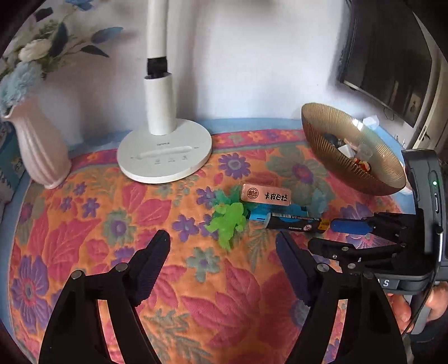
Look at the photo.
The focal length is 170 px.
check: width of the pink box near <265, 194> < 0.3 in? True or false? False.
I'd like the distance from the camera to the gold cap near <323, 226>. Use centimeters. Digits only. 17.7
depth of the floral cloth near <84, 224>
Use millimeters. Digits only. 163
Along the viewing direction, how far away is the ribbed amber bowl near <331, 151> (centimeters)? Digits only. 20.7
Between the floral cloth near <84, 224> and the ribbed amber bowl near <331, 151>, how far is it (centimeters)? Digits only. 34.7
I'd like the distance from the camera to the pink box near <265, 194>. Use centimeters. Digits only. 18.1
